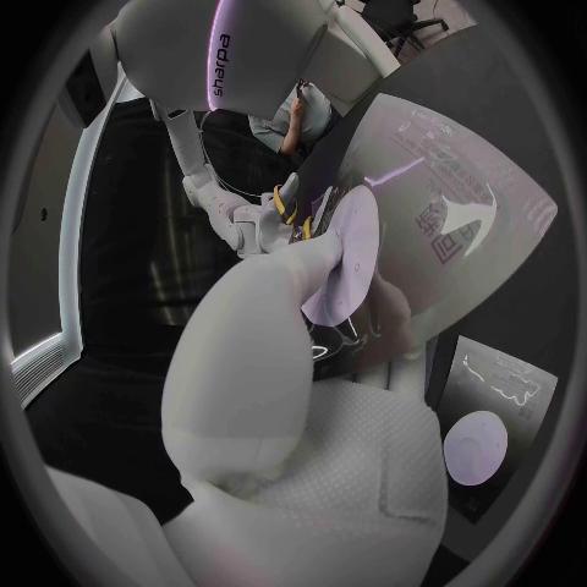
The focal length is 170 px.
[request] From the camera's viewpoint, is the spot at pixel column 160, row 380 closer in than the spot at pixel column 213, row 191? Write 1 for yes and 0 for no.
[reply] 0
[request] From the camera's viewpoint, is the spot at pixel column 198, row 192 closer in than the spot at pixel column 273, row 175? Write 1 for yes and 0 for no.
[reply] 1
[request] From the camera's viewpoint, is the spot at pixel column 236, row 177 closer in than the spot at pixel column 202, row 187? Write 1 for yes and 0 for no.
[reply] 0
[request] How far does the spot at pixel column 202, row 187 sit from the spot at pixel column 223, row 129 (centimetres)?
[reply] 94.3 cm
